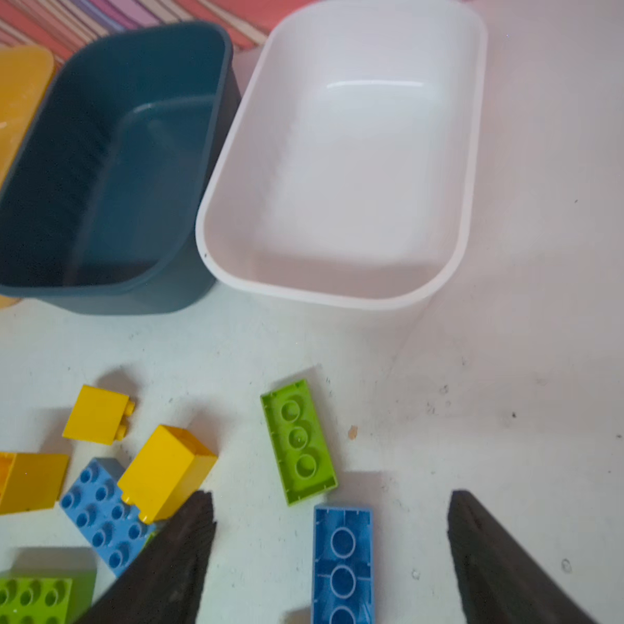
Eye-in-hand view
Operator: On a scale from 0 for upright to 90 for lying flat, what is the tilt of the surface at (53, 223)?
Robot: 4 degrees.
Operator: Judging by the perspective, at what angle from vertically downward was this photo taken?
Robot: 25 degrees.
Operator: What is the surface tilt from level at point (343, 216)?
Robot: 1 degree.
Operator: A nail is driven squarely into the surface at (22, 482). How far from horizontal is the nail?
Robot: 1 degree.
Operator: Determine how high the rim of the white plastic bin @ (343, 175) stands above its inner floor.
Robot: 6 centimeters.
